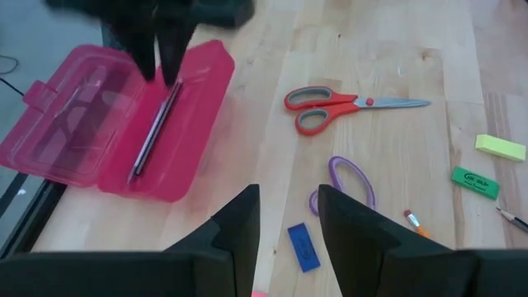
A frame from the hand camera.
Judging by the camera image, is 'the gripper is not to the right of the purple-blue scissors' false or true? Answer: true
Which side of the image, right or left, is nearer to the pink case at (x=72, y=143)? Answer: left
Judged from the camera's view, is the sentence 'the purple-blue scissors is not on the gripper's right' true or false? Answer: false
